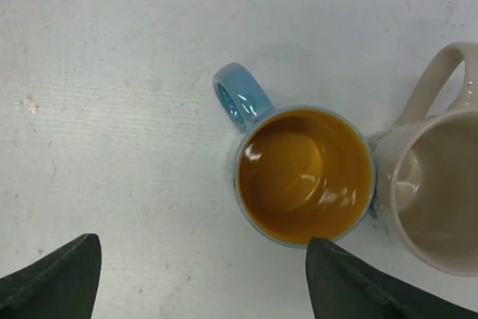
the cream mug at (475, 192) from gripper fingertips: 227 mm
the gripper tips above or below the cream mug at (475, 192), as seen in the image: below
